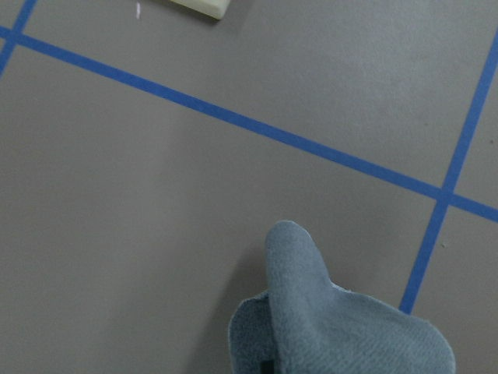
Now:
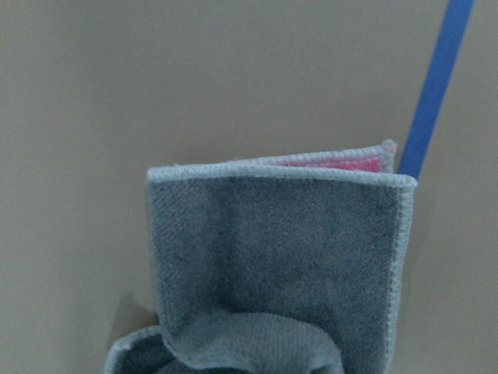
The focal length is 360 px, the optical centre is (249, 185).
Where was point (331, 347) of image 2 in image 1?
out of view
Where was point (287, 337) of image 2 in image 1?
out of view
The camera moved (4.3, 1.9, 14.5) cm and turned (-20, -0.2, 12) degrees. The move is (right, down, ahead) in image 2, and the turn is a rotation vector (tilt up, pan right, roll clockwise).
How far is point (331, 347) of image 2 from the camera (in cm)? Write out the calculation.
In image 1: out of view, so can't triangulate
Estimated depth ≈ 15.1 cm
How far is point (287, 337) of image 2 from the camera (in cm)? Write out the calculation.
In image 1: out of view, so can't triangulate
Estimated depth ≈ 14.7 cm
